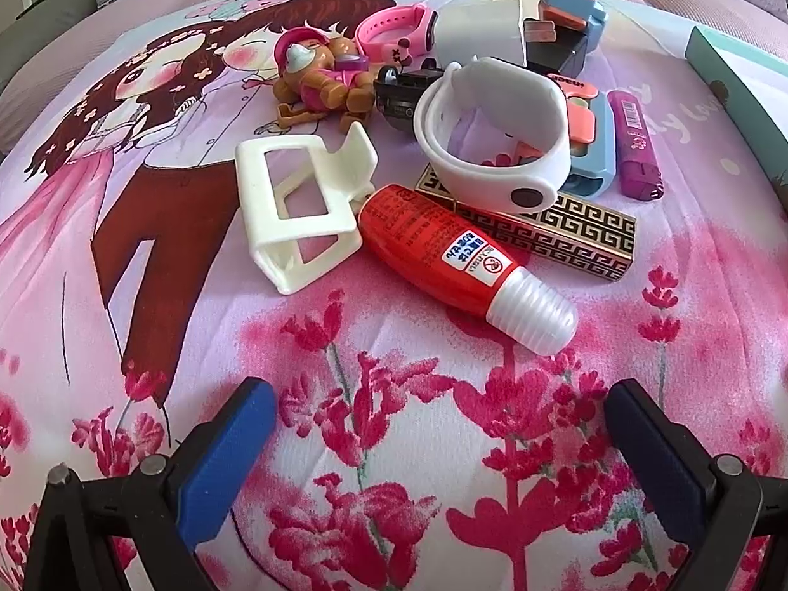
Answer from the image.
With col = int(2 * x / width), which index would the purple lighter get, column 1 or column 0? -> column 1
Dragging both straight at the camera, does the white ribbed cap at (530, 311) reach it after the purple lighter? -> no
Scanning the picture left to right like English text, which would you reach first, the white ribbed cap at (530, 311) or the brown toy dog? -> the brown toy dog
Tap the brown toy dog on its right side, camera view. Does the brown toy dog end up closer or farther, relative to the white ribbed cap at (530, 311)? -> farther
With sorted(objs, key=lambda o: o.x), would the purple lighter appear before or after a detection at the image's centre column? -> after
Suppose a haze effect is added that grows stronger toward the top of the picture; which of the purple lighter or the white ribbed cap at (530, 311) looks hazier? -> the purple lighter
